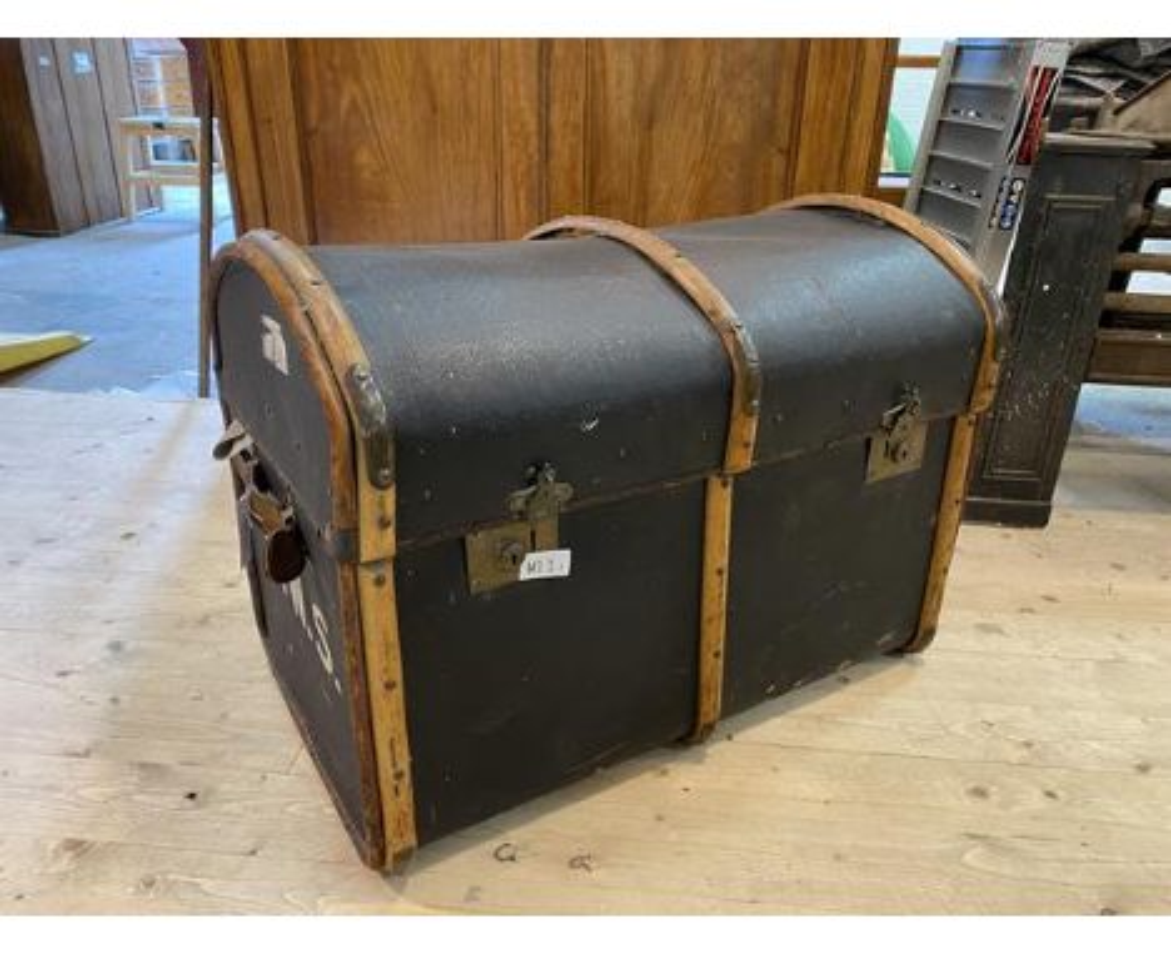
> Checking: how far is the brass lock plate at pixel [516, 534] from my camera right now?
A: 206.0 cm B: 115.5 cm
B
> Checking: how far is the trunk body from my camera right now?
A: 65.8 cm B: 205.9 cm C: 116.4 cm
C
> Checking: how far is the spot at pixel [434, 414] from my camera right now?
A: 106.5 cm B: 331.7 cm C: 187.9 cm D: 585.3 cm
A
